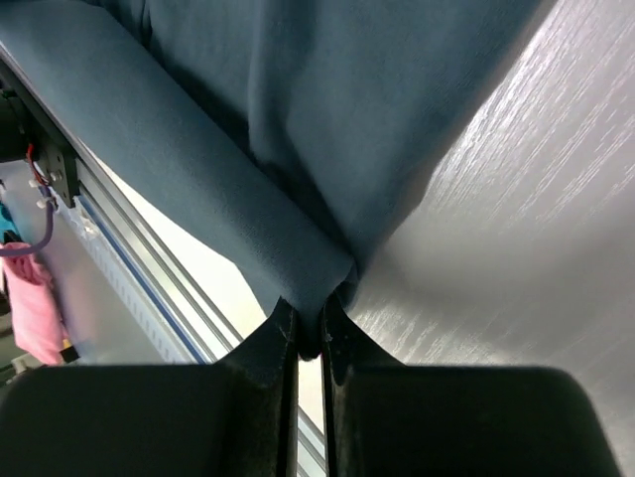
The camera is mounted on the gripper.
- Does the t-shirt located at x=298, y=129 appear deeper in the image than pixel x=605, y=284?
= Yes
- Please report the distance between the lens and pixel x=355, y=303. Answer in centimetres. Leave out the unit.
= 15.4
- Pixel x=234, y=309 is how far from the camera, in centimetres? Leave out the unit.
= 22.6
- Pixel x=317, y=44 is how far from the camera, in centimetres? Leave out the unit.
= 11.9
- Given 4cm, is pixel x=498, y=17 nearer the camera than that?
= No
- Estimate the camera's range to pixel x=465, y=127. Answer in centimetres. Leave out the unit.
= 10.1
